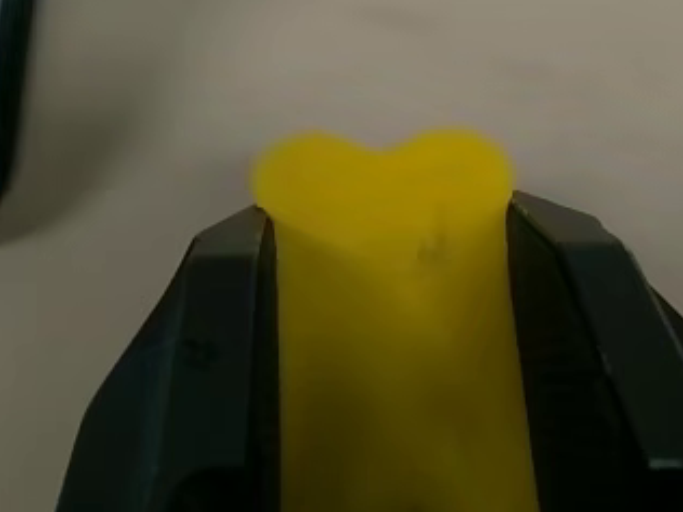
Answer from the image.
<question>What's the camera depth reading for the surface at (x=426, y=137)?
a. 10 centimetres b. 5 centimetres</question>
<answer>a</answer>
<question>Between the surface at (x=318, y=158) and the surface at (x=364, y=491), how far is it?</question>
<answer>4 centimetres</answer>
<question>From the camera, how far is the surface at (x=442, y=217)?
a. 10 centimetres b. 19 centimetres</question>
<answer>a</answer>
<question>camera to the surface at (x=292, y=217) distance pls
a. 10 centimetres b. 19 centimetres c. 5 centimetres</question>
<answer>a</answer>
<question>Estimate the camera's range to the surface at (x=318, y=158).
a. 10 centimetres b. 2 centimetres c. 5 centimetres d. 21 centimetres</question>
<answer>a</answer>
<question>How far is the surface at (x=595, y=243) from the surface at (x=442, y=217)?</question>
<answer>2 centimetres</answer>
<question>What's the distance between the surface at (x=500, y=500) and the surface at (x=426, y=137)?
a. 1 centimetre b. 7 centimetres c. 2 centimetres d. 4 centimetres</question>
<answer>d</answer>
